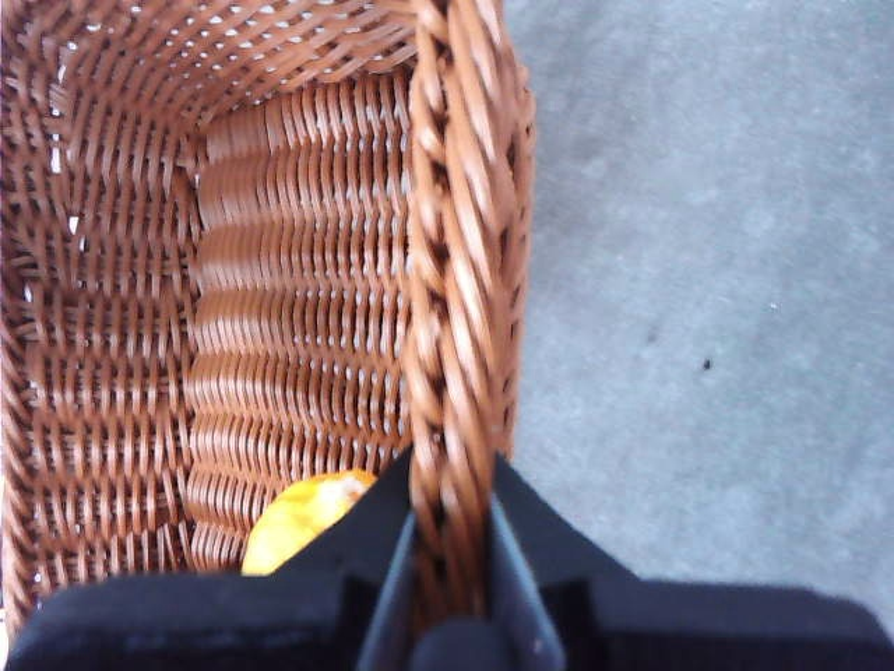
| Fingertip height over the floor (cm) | 14.9 |
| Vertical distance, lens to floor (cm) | 26.5 |
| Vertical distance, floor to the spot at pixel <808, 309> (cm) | 0.0 |
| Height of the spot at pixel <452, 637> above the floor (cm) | 19.6 |
